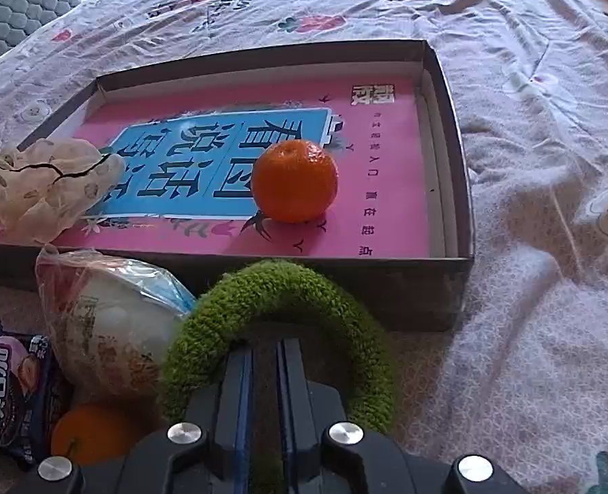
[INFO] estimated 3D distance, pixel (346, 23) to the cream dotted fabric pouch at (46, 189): 36.5 cm
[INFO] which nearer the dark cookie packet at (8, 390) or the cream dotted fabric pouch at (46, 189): The dark cookie packet
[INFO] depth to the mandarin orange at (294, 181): 17.8 cm
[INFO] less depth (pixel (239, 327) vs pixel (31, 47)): Pixel (239, 327)
